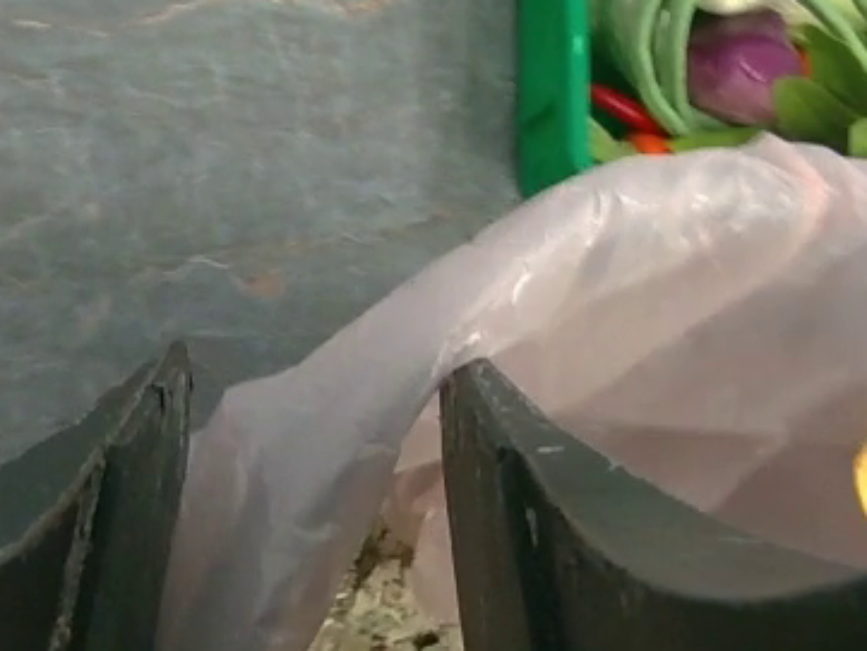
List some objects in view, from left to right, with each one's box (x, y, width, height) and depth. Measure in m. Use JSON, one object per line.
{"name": "green leafy vegetable", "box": [588, 118, 48, 48], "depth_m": 0.487}
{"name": "red chili pepper", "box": [591, 84, 74, 53], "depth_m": 0.496}
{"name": "purple eggplant", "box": [687, 12, 118, 113], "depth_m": 0.501}

